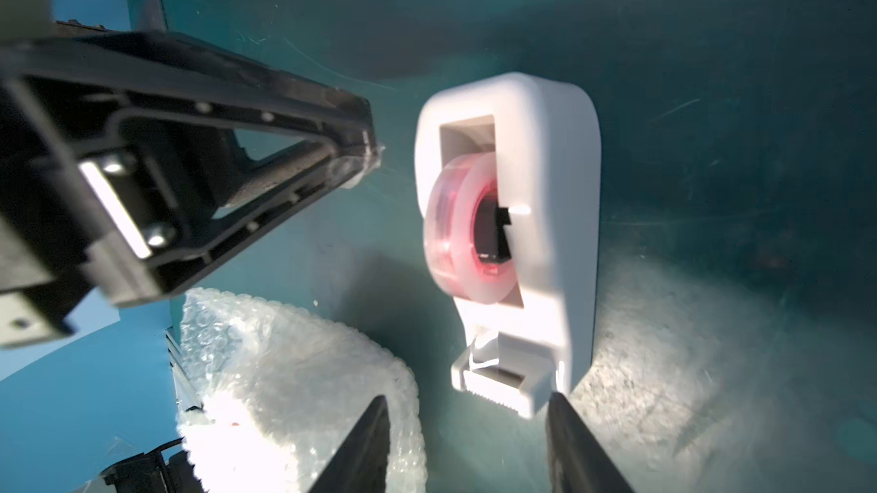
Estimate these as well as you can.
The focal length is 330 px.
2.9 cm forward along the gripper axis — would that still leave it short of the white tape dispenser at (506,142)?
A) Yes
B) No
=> A) Yes
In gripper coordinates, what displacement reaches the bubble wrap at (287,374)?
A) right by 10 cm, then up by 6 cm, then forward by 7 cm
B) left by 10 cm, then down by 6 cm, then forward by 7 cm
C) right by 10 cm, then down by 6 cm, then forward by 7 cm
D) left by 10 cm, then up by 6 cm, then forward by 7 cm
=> B) left by 10 cm, then down by 6 cm, then forward by 7 cm
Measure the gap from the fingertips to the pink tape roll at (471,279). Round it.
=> 4 cm.
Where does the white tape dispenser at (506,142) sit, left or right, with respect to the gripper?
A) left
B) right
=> B) right
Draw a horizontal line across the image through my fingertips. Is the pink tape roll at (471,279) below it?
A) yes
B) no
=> B) no
